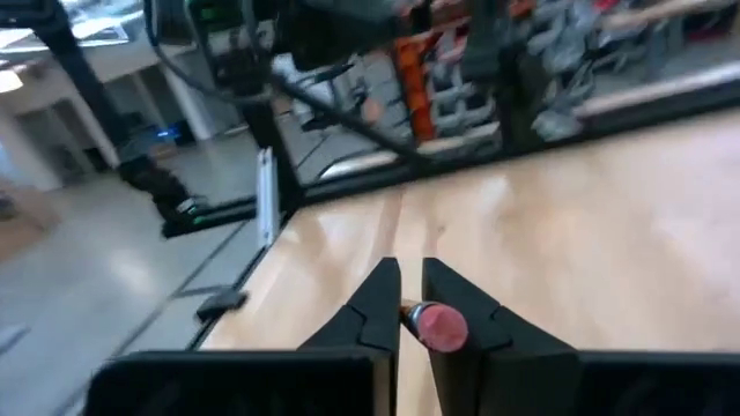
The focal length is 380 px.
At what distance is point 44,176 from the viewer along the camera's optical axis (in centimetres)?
435.3

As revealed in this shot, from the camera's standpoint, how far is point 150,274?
101.84 inches

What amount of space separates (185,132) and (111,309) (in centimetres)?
302.0

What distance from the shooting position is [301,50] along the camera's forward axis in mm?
237

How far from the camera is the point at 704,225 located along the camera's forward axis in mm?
288

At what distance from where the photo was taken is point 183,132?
4743 millimetres

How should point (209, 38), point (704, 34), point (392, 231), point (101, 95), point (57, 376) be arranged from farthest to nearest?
point (704, 34) > point (57, 376) > point (101, 95) > point (392, 231) > point (209, 38)

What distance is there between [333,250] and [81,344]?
231.8 centimetres

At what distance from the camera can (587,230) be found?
0.329 m

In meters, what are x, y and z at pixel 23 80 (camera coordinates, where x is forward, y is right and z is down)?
(4.092, -3.858, -1.436)

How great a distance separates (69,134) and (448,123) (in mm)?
4735

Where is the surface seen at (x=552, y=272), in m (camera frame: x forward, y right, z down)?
(0.297, 0.145, 0.050)

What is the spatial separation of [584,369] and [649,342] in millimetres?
244

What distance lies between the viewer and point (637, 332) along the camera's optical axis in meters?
0.228

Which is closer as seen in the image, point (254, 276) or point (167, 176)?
point (254, 276)

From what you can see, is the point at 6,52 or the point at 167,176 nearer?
the point at 167,176

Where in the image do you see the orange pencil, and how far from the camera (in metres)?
[436,327], 0.063 metres

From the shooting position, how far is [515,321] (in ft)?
0.221
